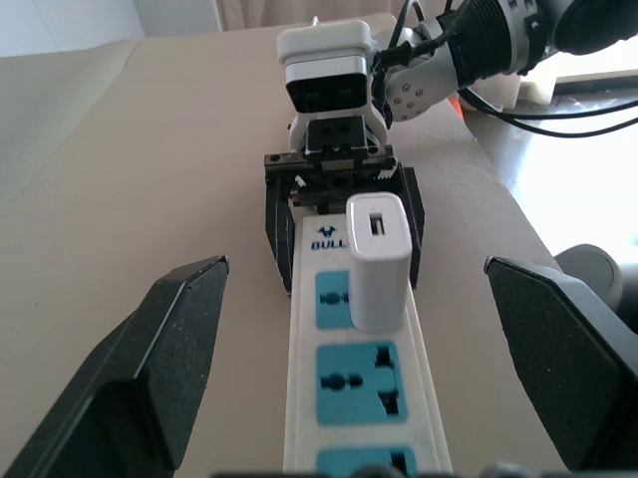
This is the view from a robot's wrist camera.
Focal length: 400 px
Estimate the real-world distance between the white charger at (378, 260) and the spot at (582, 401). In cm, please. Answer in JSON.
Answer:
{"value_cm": 7.3}
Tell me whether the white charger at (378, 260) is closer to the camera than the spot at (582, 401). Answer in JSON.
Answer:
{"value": false}
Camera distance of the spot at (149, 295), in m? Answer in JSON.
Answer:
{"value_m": 0.075}
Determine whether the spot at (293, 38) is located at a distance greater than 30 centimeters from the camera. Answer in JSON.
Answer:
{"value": false}
